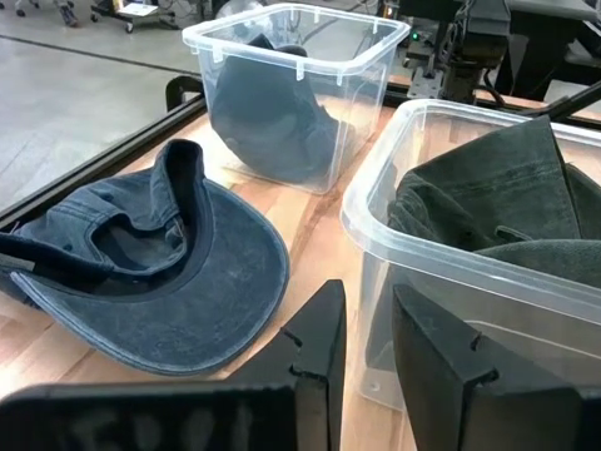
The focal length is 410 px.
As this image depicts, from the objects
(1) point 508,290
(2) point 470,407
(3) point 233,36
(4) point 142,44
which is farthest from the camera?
(4) point 142,44

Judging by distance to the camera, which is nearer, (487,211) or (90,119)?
(487,211)

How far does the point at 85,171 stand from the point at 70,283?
0.196 metres

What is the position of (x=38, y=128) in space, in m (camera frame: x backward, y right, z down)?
(-2.239, -1.364, -0.507)

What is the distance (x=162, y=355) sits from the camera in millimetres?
248

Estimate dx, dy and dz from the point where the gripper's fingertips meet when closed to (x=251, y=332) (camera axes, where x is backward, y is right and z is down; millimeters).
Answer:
(-165, -52, 51)

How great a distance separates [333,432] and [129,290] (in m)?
0.288

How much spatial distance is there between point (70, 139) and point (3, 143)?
0.297m

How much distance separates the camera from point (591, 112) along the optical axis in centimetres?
66.2

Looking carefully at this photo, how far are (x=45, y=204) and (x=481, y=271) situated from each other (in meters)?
0.409

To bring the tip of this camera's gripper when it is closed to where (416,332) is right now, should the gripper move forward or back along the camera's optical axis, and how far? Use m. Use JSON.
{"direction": "back", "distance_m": 0.028}

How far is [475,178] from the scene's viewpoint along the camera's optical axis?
280 mm

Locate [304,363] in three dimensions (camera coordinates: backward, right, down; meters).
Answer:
(-0.064, 0.001, 0.022)

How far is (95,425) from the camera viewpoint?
0.125 feet

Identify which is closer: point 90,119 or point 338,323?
point 338,323

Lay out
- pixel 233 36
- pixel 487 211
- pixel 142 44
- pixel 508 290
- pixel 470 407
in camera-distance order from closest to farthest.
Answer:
1. pixel 470 407
2. pixel 508 290
3. pixel 487 211
4. pixel 233 36
5. pixel 142 44

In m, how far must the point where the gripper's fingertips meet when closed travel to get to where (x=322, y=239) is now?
0.293

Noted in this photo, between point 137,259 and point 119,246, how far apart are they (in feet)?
0.072

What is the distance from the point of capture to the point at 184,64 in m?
3.089

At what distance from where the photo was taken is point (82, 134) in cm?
221.0

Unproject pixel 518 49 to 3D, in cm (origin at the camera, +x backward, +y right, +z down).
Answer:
(-88.7, 50.1, -40.4)

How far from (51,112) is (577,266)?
9.069ft

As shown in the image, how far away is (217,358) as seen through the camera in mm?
261

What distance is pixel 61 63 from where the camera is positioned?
2.983m

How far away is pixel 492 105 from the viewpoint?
0.664 metres

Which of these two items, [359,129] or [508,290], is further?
[359,129]

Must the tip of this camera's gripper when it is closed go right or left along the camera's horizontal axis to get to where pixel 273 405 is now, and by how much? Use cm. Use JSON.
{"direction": "left", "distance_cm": 2.2}
